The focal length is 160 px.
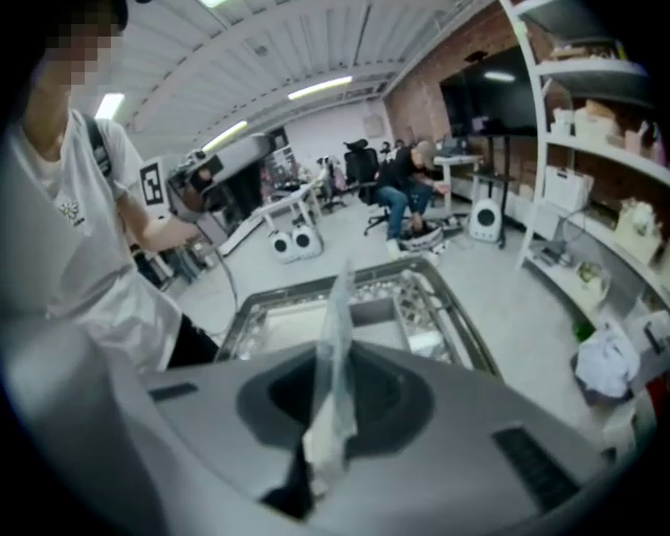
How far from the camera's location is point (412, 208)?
167.2 cm

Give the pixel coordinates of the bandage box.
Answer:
[338,309]

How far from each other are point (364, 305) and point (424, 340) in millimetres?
134

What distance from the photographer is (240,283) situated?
215.9 cm

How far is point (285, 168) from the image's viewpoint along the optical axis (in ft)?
14.87

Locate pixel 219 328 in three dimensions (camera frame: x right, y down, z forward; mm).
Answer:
(-1425, 773, 1527)

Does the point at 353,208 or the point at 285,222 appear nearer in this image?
the point at 353,208

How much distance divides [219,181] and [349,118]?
5533 mm

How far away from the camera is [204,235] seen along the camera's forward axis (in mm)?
195

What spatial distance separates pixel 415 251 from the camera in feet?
4.85

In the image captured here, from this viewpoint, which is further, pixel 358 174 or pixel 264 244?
pixel 264 244

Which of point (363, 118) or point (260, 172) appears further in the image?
point (363, 118)

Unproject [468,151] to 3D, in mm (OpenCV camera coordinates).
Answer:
(1759, -1526, 1495)

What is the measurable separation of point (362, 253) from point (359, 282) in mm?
1379

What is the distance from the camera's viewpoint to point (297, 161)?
14.508 feet

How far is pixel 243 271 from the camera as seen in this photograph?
2.43m

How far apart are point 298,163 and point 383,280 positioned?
17.589 ft

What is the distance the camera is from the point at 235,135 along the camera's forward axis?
2.84 m
